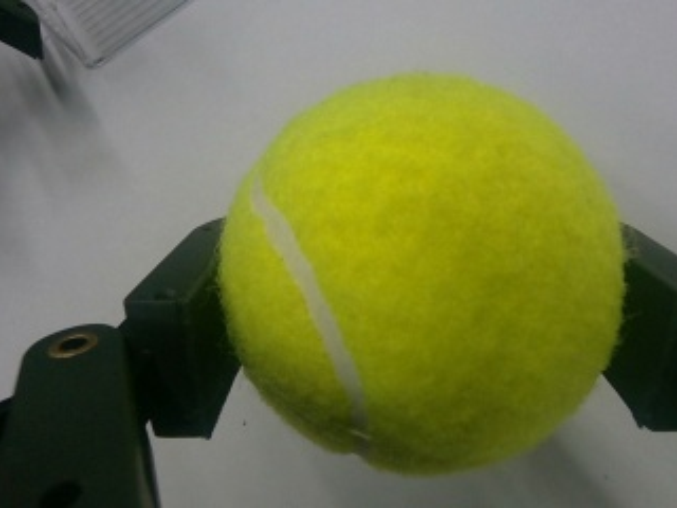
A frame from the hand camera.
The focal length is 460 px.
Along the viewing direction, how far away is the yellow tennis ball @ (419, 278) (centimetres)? 5.3
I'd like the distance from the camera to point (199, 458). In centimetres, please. 15.9
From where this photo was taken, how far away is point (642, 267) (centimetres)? 7.5
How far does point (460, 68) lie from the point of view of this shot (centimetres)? 20.0
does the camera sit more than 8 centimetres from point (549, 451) Yes
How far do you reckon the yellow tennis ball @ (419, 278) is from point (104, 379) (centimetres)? 4.5
